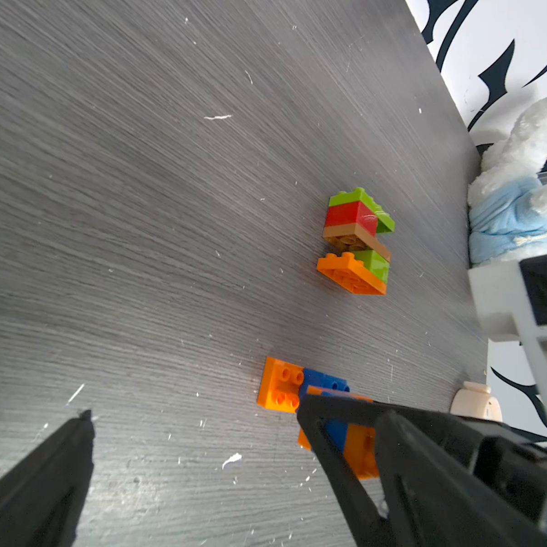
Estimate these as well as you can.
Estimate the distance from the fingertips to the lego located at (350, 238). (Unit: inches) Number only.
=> 8.2
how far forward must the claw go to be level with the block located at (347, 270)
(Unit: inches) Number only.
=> 6.3
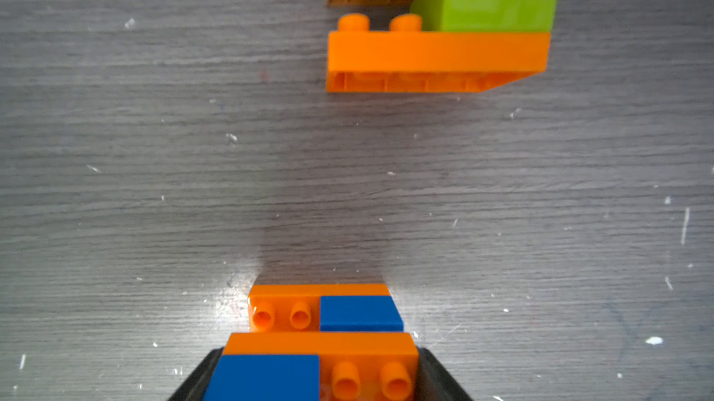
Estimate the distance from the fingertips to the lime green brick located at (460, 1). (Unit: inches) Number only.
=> 4.4
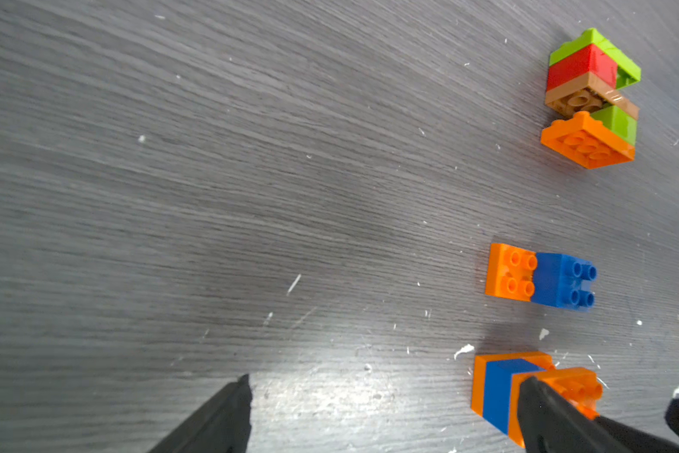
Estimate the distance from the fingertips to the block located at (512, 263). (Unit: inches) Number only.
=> 4.9
